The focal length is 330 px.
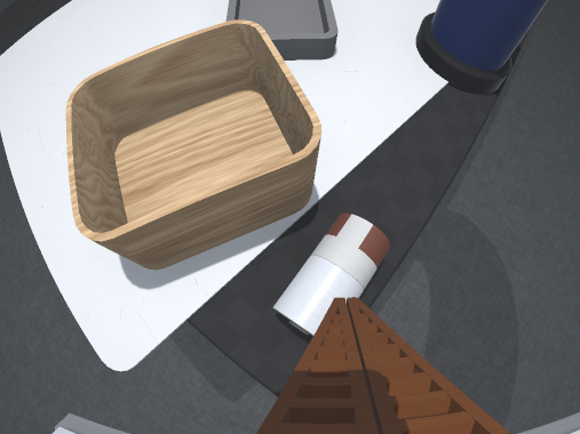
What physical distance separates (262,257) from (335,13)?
0.226m

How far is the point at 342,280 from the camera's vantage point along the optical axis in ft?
0.492

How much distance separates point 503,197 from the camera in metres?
0.962

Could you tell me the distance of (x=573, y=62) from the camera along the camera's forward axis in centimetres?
125.2

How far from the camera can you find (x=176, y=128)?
0.685 ft

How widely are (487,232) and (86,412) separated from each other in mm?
1372

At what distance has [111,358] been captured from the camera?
16.3 centimetres

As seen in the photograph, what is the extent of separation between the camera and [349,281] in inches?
5.93

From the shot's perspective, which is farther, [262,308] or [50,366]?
[50,366]

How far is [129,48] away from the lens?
24.3cm

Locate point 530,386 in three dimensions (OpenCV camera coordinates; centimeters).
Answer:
(74.6, 55.5, 74.7)

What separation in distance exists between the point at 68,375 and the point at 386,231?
3.468 feet

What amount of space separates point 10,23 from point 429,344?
3.716ft

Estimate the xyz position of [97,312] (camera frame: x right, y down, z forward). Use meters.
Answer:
(-0.117, 0.059, 0.171)

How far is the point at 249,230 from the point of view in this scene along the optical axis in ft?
0.606

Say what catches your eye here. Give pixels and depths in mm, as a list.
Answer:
- battery (333, 271): 151 mm
- tray (287, 8): 253 mm
- bin (190, 145): 204 mm
